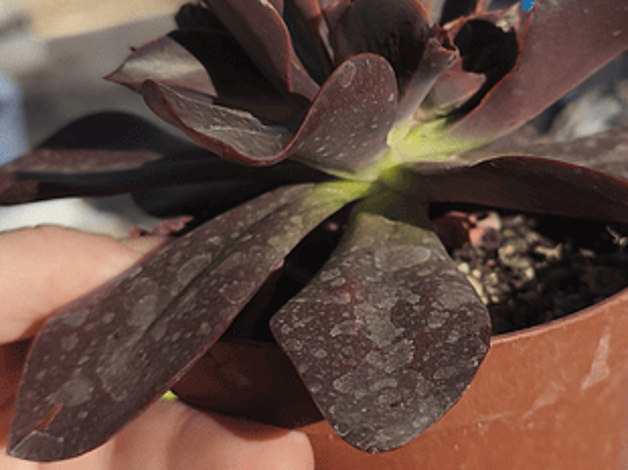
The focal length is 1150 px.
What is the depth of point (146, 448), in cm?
27.4
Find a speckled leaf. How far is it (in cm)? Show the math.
Pixel: (154, 321)
Edge pixels: (9, 446), (337, 183)
Apparent size = √((337 - 9)² + (446 - 183)²) = 420 px
Actual size ≈ 8.3 cm
Depth = focal length × actual size / apparent size = 1150 × 8.3 / 420 = 22.7 cm
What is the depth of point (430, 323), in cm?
21.3
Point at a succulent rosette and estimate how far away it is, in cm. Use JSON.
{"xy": [337, 161], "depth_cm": 24.5}
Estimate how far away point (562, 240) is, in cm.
28.6
